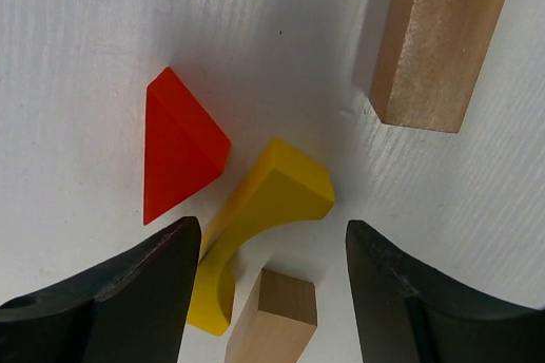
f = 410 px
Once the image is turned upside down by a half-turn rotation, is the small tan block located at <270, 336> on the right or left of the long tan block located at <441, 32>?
right
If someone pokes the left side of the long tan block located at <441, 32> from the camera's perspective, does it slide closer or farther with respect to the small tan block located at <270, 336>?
farther
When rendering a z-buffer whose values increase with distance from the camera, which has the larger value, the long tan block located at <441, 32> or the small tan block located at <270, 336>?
the small tan block
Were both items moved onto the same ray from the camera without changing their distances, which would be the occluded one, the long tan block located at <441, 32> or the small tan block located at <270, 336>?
the small tan block
